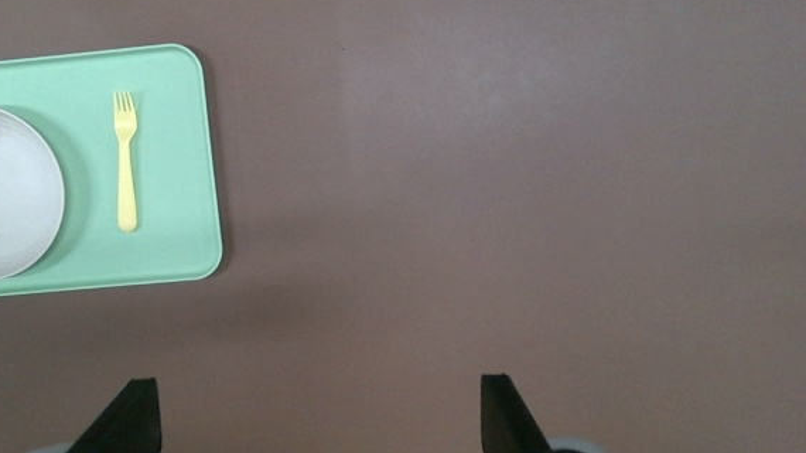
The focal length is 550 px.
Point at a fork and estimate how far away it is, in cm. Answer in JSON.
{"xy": [125, 115], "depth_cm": 61.5}
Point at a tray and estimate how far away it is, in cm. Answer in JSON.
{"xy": [60, 94], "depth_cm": 61.6}
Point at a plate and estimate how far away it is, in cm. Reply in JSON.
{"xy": [0, 211], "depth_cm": 62.5}
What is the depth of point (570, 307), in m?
0.623
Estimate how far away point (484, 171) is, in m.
0.613
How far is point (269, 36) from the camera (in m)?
0.607
